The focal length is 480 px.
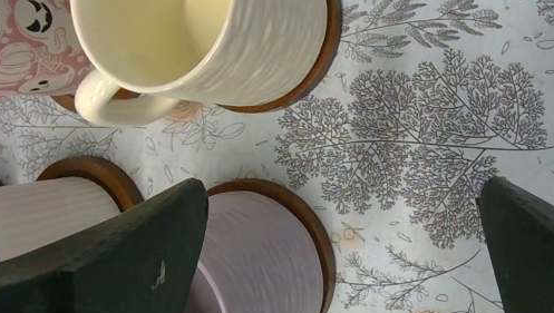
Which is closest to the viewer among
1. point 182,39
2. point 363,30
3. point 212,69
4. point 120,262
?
point 120,262

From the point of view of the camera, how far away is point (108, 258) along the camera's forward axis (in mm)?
96

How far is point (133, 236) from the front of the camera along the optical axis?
0.345 feet

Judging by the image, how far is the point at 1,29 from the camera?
247 millimetres

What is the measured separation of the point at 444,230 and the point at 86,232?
0.659 feet

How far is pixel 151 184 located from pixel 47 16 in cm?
12.8

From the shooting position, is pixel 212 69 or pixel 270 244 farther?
pixel 270 244

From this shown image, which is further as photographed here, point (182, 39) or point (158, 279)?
point (182, 39)

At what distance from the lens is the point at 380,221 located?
274 millimetres

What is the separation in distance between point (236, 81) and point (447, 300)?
0.165 m

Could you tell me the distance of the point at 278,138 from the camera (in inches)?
11.78

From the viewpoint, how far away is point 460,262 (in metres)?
0.256

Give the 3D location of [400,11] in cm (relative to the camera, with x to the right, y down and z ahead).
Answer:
(6.8, -8.0, 25.6)

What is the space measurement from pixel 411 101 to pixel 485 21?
57 mm

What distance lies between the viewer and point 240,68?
217 mm

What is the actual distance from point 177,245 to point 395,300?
182mm

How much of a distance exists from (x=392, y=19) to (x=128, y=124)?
156mm

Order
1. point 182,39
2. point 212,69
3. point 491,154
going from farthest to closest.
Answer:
point 182,39 > point 491,154 > point 212,69

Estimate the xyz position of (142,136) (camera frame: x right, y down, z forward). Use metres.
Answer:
(-0.091, -0.014, 0.347)

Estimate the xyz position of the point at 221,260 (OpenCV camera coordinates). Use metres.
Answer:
(-0.023, 0.045, 0.221)

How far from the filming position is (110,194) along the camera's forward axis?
350mm

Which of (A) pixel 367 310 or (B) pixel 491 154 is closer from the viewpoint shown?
(B) pixel 491 154

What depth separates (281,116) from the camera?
0.297 meters
